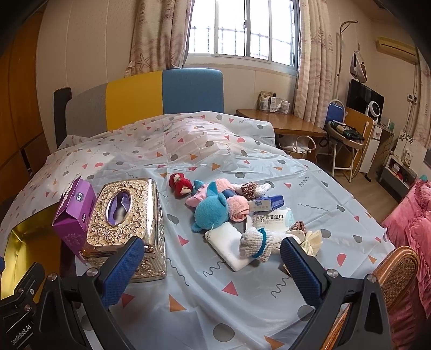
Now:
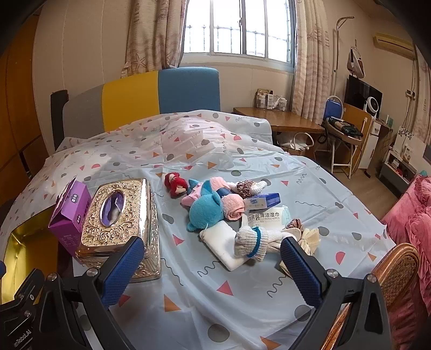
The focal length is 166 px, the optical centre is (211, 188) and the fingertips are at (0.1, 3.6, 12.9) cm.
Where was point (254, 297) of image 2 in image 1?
[258, 297]
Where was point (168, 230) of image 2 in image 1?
[173, 231]
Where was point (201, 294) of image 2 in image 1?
[206, 294]
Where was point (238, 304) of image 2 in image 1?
[242, 304]
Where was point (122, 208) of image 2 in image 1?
[128, 208]
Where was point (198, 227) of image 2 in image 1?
[203, 227]
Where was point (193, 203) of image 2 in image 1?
[199, 204]
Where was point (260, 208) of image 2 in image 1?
[265, 210]
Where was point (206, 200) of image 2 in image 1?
[211, 201]
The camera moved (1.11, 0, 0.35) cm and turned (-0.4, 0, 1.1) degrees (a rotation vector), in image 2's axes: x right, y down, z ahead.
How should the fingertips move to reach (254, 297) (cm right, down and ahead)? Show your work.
In image 1: (258, 297)
Lens distortion: too large to triangulate
Depth by eye ≈ 21.5 cm
Right of the camera ≈ 6.8 cm
Down from the camera ≈ 17.3 cm
Offset = (right, down, depth) - fingertips = (6.8, 17.3, 21.5) - (0.1, 3.6, 12.9) = (6.7, 13.7, 8.6) cm
Between the fingers? no
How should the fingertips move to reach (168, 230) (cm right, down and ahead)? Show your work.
In image 1: (173, 231)
Lens distortion: small
Corrected for the turn = (173, 231) rotated by (0.4, 0, -1.1) degrees = (174, 230)
Disparity in x = 174 - 168 = 6 px, too small to triangulate
Depth by eye ≈ 31.3 cm
Right of the camera ≈ -8.6 cm
Down from the camera ≈ 8.4 cm
Offset = (right, down, depth) - fingertips = (-8.6, 8.4, 31.3) - (0.1, 3.6, 12.9) = (-8.7, 4.8, 18.4) cm
Between the fingers? no
